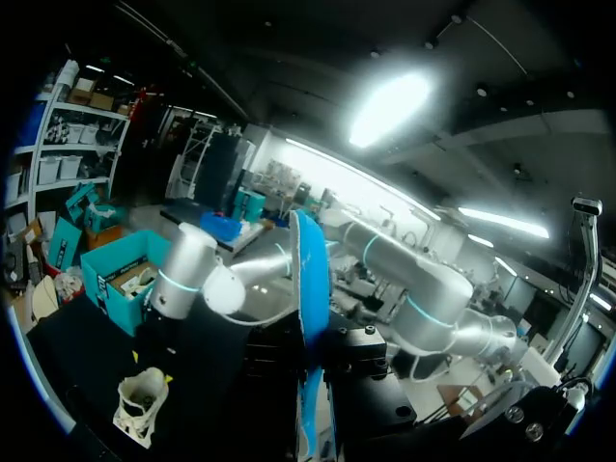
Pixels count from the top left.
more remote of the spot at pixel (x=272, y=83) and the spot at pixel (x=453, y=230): The spot at pixel (x=453, y=230).
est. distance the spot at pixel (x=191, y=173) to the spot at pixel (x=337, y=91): 3.36 m.
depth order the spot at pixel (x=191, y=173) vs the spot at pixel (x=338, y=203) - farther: The spot at pixel (x=191, y=173).
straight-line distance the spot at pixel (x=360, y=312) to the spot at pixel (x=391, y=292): 0.49 m.
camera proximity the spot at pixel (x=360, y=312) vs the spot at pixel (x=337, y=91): The spot at pixel (x=360, y=312).
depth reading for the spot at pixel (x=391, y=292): 1.95 m.
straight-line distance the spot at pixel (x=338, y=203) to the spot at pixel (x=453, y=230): 5.34 m.
